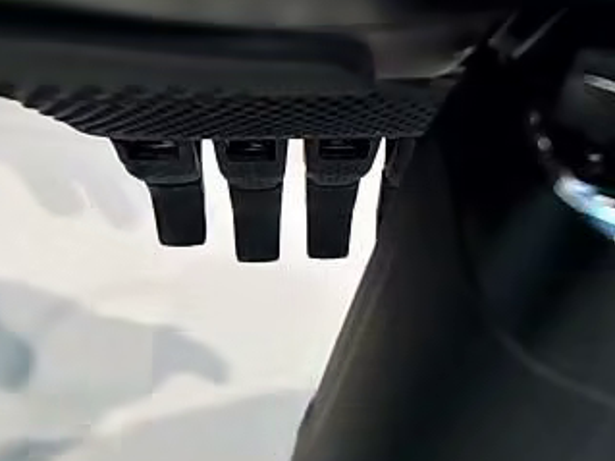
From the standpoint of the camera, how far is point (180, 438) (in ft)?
0.84

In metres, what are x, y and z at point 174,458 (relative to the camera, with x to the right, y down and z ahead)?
(-0.057, 0.097, 0.254)

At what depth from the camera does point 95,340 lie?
0.784ft

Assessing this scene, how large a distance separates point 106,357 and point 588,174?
0.23 m

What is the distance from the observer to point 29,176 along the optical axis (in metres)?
0.23

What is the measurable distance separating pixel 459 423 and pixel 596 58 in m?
0.04

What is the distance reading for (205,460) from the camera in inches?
10.32

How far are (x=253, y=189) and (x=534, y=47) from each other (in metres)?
0.10

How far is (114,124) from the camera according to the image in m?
0.09

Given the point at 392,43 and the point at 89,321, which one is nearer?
the point at 392,43

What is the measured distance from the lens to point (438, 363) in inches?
2.30

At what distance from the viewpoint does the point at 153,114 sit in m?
0.09

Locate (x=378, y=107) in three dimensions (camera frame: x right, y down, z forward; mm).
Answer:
(10, -17, 81)

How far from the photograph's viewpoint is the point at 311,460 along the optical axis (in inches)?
3.05

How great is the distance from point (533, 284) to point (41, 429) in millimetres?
222

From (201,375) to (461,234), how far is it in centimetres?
22.9

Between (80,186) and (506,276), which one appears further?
(80,186)

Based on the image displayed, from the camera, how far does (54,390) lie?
22.8 cm

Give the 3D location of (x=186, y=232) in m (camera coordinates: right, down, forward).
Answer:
(-0.035, 0.000, 0.169)

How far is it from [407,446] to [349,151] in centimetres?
6.5
